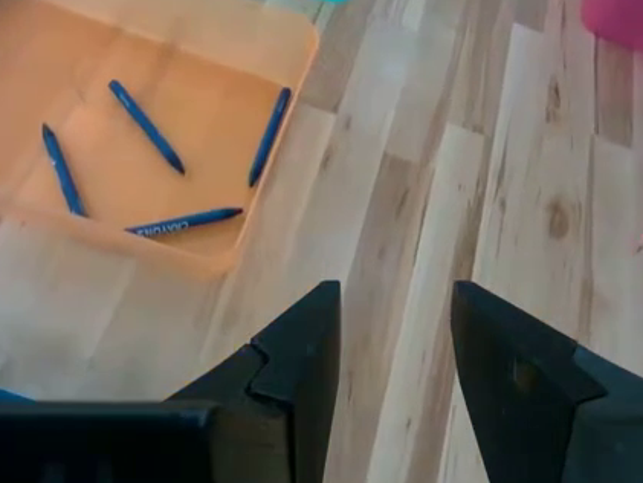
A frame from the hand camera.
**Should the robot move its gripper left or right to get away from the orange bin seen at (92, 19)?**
right

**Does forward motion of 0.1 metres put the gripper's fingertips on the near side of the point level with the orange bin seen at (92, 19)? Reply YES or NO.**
YES

